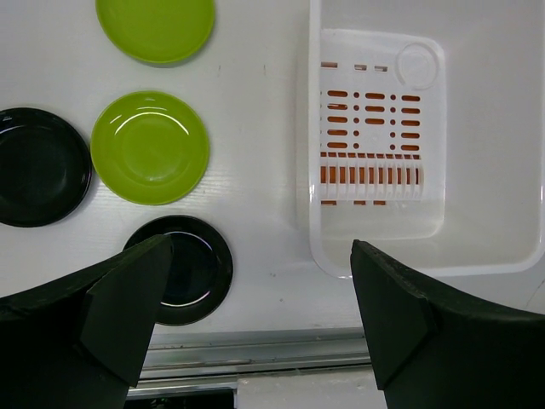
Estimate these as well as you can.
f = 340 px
> If the robot kept only the left half of the image, would the lime green plate at (150,149) still be visible?
yes
> If a hook dragged the lime green plate at (150,149) horizontally until it reached the nearer side edge of the picture, would it move right or left?
left
> Between saying the glossy black plate at (46,168) is on the photo's right and saying it is on the photo's left, which is the mistake, the first or the second?
the first
> Which image half, left or right, should the arm drop a lid in so it shares a side with the glossy black plate at (46,168)?
left
